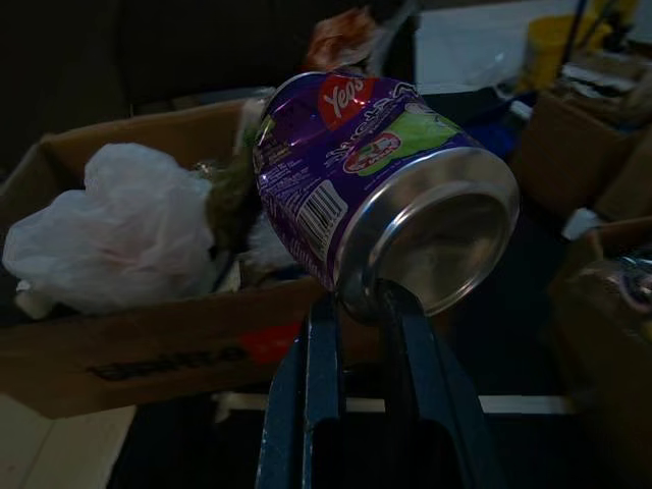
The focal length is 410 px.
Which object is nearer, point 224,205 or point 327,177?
point 327,177

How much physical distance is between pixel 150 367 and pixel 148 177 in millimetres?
177

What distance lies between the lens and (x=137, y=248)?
1.099 ft

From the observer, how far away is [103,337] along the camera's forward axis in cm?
34.0

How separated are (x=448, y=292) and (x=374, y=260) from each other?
0.042 metres

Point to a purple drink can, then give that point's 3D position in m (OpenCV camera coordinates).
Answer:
(376, 195), at (0.013, -0.011, 0.103)

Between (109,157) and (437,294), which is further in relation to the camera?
(109,157)

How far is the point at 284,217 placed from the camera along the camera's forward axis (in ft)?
0.464

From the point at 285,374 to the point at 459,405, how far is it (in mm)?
31

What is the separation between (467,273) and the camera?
0.134 metres

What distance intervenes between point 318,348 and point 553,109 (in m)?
1.082

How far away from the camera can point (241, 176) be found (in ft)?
1.294

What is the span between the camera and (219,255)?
1.298 ft

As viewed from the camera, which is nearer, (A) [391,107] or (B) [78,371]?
(A) [391,107]

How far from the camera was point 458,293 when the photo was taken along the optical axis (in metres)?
0.137

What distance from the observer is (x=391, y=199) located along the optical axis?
102 mm

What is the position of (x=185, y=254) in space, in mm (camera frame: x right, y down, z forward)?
(-120, 13, 359)

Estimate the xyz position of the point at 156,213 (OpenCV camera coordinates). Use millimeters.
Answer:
(-134, -21, 330)
